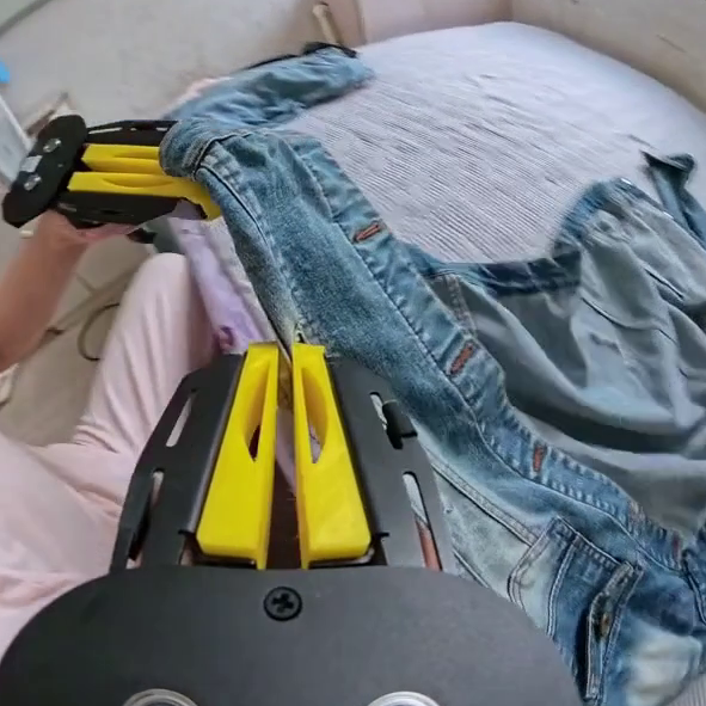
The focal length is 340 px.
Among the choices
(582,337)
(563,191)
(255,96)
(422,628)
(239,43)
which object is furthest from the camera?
(239,43)

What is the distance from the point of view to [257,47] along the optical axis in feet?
3.504

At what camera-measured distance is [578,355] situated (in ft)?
1.008

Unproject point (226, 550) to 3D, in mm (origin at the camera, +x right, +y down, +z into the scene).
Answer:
(-23, 39, 56)

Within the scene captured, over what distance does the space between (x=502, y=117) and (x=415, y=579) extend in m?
0.837

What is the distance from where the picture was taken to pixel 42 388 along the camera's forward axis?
915 millimetres

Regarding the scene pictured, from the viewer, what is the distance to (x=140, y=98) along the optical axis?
3.097ft

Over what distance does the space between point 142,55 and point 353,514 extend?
1.644m

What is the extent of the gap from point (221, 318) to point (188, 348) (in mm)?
72

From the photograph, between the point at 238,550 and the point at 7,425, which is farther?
the point at 7,425

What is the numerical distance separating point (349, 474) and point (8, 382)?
1650mm

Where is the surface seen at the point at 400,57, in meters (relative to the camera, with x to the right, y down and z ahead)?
(0.198, -0.928, 0.826)

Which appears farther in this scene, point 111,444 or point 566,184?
point 566,184

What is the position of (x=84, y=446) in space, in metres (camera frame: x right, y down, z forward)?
(-0.346, 0.128, 0.336)

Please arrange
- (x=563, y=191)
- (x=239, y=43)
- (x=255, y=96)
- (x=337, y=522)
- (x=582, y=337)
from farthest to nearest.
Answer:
(x=239, y=43) > (x=255, y=96) > (x=563, y=191) > (x=582, y=337) > (x=337, y=522)

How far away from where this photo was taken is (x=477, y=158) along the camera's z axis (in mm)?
515

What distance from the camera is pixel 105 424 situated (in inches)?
14.12

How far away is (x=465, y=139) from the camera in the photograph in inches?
21.69

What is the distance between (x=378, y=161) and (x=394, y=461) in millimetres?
565

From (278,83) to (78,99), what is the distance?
949mm

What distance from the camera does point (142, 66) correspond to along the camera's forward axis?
2.817 feet

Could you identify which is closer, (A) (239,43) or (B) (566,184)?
(B) (566,184)

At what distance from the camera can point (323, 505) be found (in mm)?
67
